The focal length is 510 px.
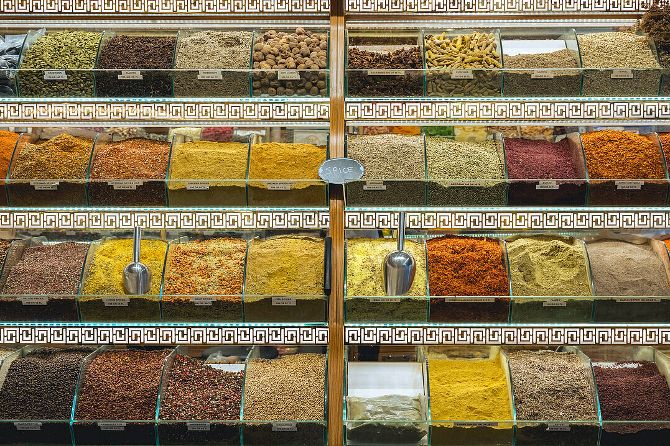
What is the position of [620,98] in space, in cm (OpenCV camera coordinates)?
(128, -56, 228)

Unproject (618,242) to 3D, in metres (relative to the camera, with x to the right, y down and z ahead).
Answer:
(1.33, 0.09, 2.38)

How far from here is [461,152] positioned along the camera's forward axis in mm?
2338

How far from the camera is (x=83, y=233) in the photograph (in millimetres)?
2451

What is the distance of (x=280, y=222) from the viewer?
2.33 metres

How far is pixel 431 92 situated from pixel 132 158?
1.39 meters

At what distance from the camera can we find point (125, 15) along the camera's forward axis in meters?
2.46

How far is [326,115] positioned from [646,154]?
1.44 metres

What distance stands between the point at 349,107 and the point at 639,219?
1.40 metres

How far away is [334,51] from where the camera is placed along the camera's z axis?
2.29 meters

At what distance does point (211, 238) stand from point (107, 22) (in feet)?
3.88

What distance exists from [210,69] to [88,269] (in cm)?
104

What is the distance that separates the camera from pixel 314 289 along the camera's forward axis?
218 cm

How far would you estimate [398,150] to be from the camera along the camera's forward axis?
2302 millimetres

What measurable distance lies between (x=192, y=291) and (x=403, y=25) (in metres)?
1.59

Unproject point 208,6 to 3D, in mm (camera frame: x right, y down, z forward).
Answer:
(-608, -1039, 2438)

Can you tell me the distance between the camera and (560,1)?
7.82 feet

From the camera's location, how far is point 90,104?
91.9 inches
